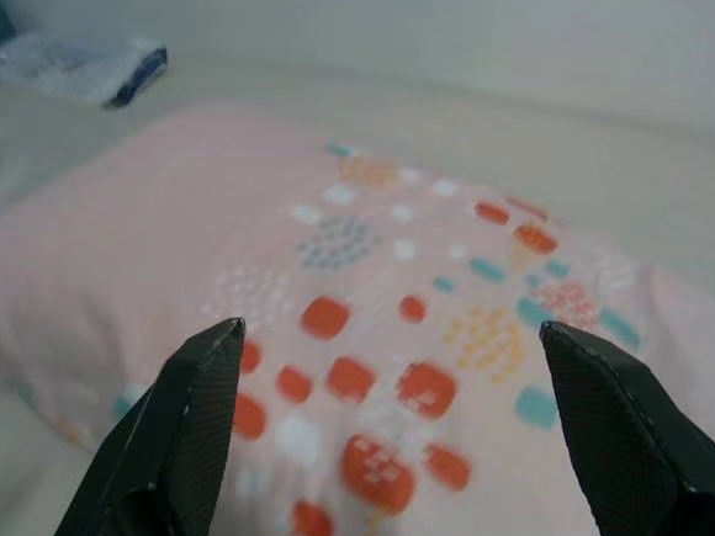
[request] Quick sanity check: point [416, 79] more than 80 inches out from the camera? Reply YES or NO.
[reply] NO
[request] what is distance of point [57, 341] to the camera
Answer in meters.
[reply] 0.359 meters
